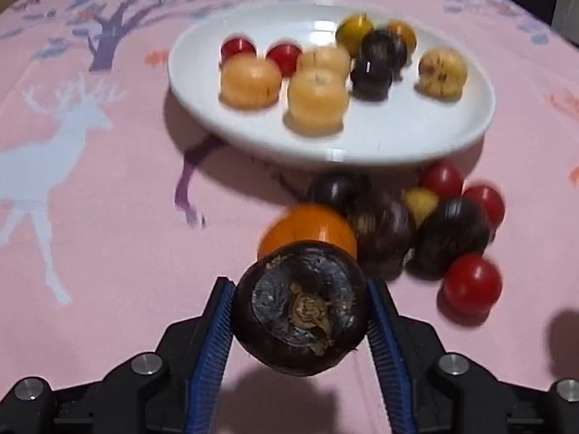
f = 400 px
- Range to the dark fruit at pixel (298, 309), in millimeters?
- Depth: 108 mm.
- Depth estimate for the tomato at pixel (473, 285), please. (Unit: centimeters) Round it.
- 17 cm, roughly.
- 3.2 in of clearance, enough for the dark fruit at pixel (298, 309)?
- Yes.
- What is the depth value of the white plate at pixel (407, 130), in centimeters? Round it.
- The white plate at pixel (407, 130) sits about 28 cm away.
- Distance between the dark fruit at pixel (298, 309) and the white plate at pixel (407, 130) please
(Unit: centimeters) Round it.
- About 20 cm apart.
